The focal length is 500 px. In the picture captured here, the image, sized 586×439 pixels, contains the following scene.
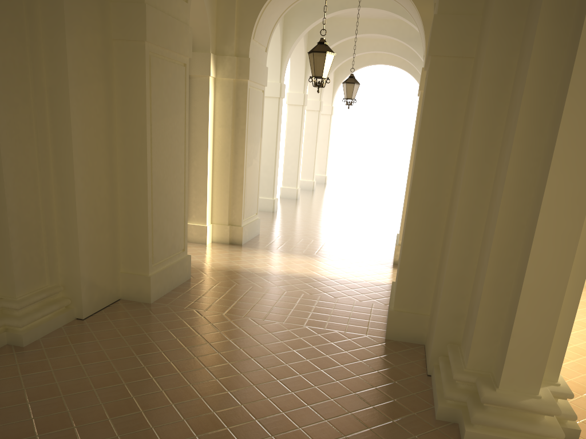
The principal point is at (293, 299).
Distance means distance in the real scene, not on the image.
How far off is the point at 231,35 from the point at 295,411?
8.61 meters

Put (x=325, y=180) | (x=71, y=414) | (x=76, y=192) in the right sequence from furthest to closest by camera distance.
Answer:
(x=325, y=180)
(x=76, y=192)
(x=71, y=414)

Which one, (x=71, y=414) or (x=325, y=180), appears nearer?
(x=71, y=414)

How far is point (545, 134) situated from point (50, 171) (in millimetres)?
5469

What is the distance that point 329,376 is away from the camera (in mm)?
5718

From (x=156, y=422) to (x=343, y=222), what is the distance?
40.1 feet

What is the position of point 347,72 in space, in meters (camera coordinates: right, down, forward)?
(2.79, -11.57, 25.57)

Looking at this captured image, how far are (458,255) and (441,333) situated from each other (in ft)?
3.05

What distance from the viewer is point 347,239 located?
13.3 m

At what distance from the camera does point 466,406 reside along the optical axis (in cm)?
500

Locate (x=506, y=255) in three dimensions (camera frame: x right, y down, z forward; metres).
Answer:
(1.97, -0.40, 4.63)

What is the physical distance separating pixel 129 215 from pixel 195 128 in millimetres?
4332

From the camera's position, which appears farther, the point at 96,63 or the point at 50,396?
the point at 96,63

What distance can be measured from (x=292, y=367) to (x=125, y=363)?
189 centimetres

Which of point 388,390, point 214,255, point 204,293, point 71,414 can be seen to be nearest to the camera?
point 71,414

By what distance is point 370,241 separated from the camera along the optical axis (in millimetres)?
13285

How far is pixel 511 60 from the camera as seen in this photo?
15.8ft

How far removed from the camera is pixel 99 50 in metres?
6.29

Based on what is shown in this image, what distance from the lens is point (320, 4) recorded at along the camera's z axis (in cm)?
1461

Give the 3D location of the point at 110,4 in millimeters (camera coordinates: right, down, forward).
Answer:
(-2324, -3747, 6369)

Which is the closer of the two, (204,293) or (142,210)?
(142,210)

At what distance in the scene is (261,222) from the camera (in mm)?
14795

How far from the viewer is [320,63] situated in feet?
28.4
